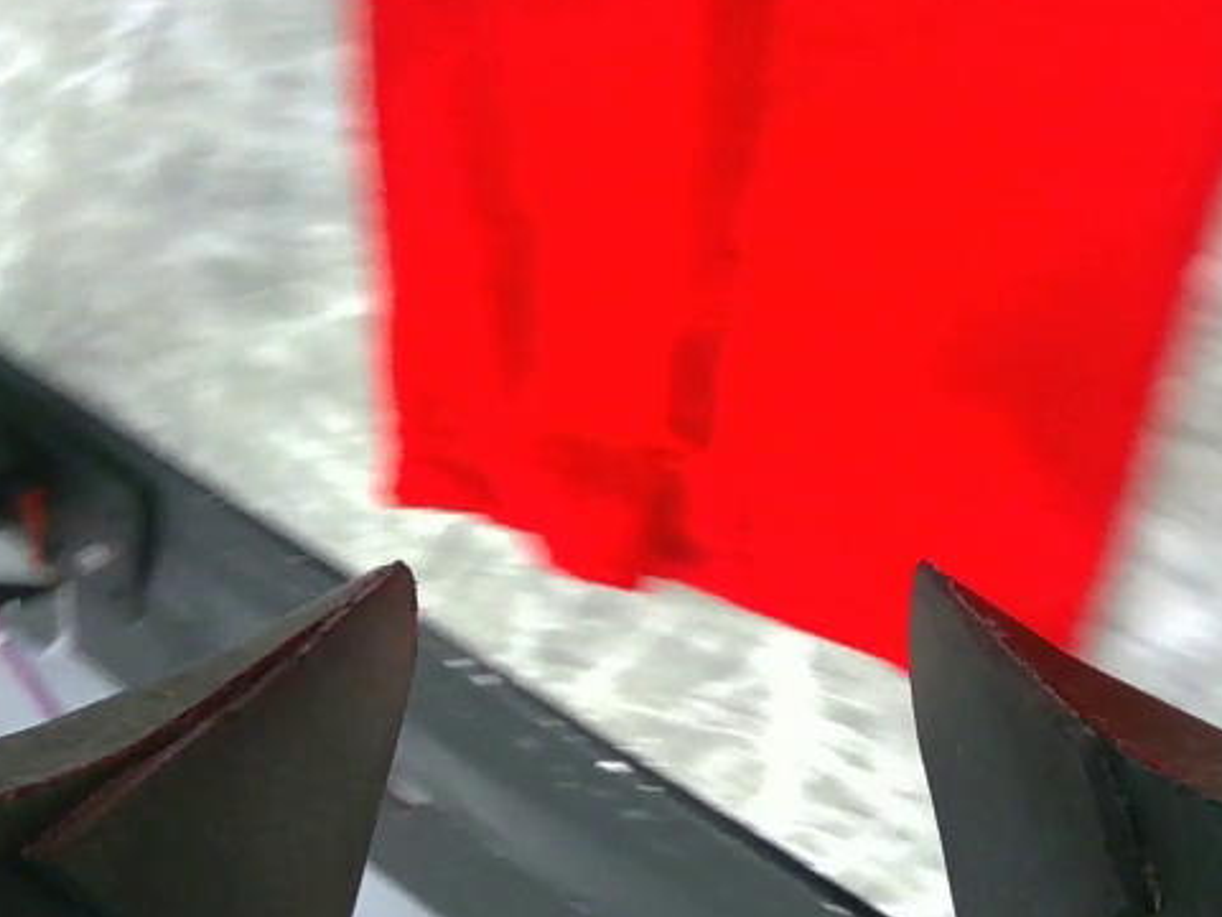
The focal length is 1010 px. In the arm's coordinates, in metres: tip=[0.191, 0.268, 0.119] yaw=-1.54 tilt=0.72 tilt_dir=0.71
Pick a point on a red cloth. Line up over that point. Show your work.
Red cloth: at (805, 174)
Spot straight below the gripper: (885, 422)
Gap right in the picture: about -0.021 m
Gap up in the picture: about 0.055 m
Picture right, in the arm's axes = (cos(yaw), sin(yaw)) = (cos(-1.54), sin(-1.54)) = (0.031, -1.000)
Picture up, in the arm's axes = (-sin(yaw), cos(yaw)) = (1.000, 0.031)
Move = gap right * picture right + gap up * picture up = -0.021 * (0.031, -1.000) + 0.055 * (1.000, 0.031) = (0.054, 0.023) m
Goal = tip + move = (0.191, 0.268) + (0.054, 0.023) = (0.245, 0.291) m
Distance to move = sqrt(0.054^2 + 0.023^2) = 0.059 m
Lined up before moving (within 0.02 m)? 0.059 >= 0.02, so no
